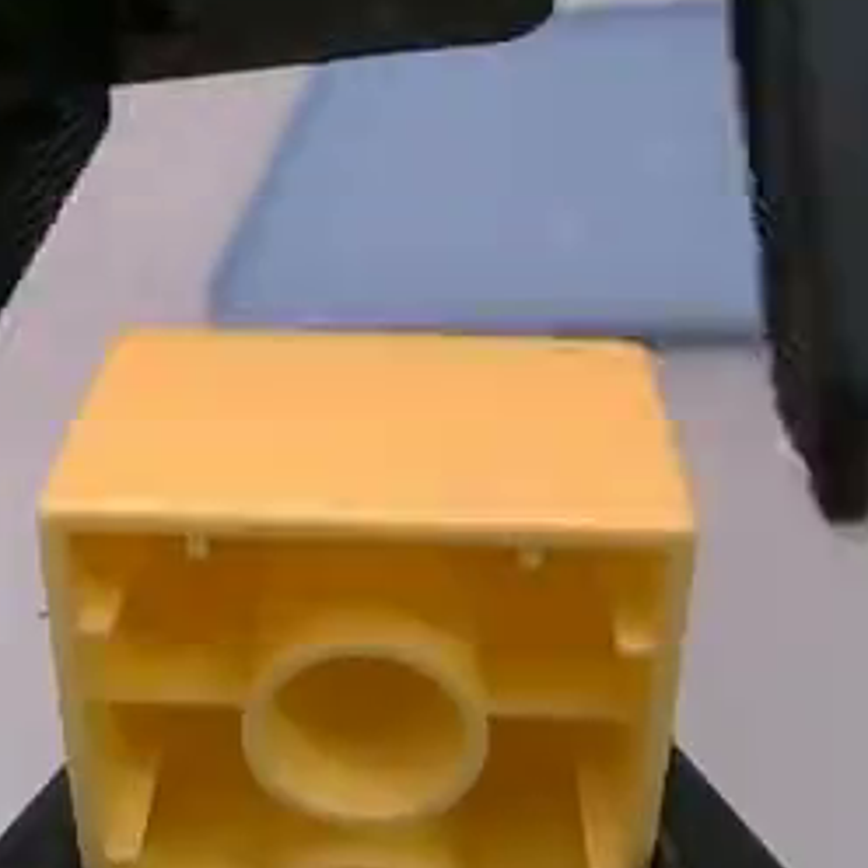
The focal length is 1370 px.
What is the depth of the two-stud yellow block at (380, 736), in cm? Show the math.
Actual size: about 3.2 cm
Edge pixels: (64, 727), (669, 746)
Size in pixels = sqrt((669 - 64)^2 + (746 - 727)^2) = 605 px
Distance = focal length * actual size / size in pixels = 1370 * 3.2 / 605 = 7.2 cm
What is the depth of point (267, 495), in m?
0.069
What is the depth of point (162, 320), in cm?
59.1
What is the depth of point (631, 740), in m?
0.073
